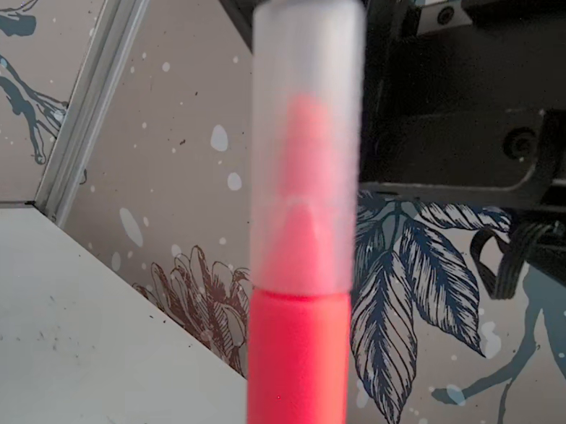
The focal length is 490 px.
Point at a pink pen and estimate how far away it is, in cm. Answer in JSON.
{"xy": [309, 20], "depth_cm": 6.1}
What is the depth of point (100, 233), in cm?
80.4
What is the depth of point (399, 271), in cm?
63.6
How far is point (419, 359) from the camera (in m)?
0.65
